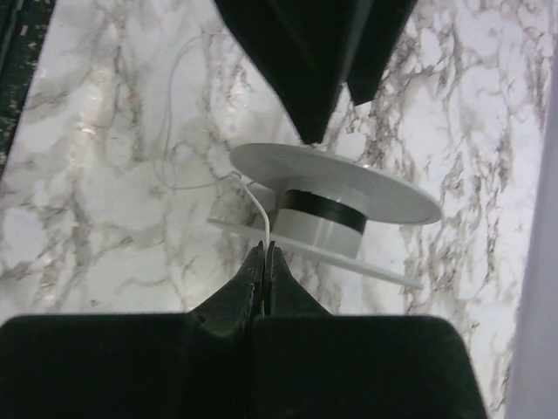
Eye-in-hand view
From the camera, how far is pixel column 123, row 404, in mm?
29
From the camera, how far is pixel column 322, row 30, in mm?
136
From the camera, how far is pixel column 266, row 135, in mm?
413
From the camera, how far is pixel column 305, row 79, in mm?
153
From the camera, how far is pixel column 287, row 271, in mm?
115
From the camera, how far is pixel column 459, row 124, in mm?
508
